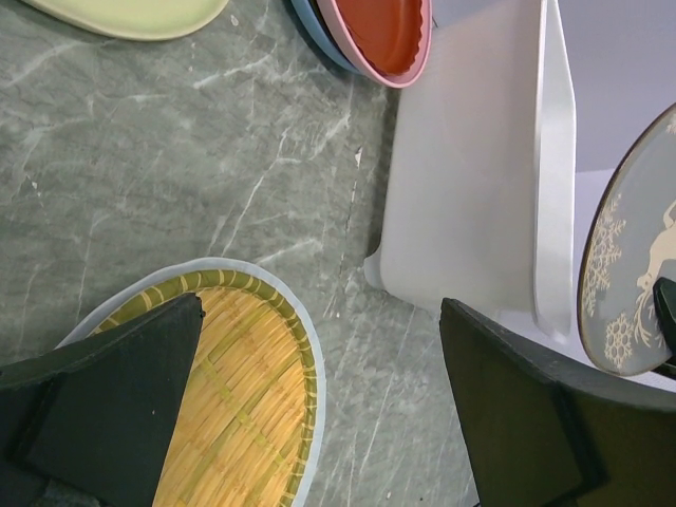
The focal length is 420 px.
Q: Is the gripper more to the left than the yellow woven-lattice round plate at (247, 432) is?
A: No.
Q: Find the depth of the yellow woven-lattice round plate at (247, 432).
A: Around 0.246 metres.
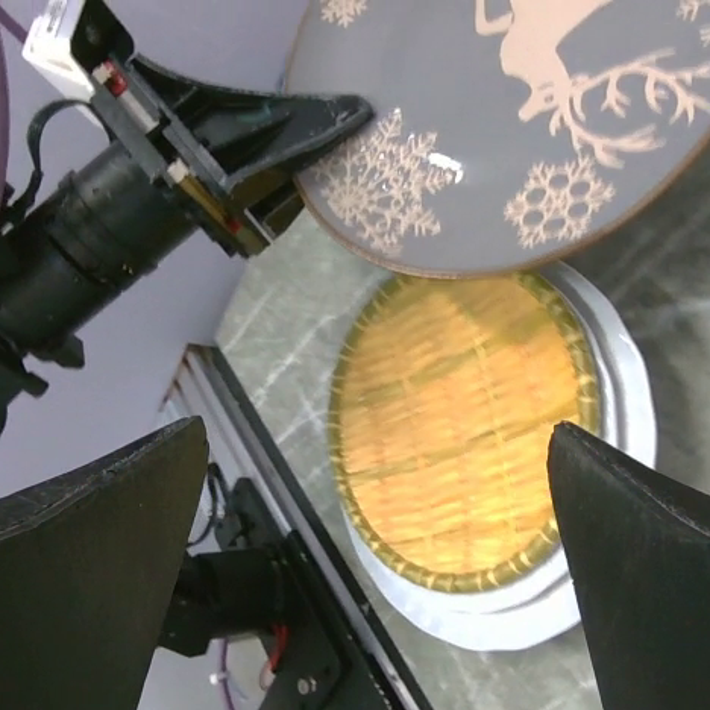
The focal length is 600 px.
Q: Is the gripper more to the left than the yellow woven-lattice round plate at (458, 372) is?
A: Yes.
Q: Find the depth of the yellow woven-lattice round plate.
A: Around 0.326 metres.
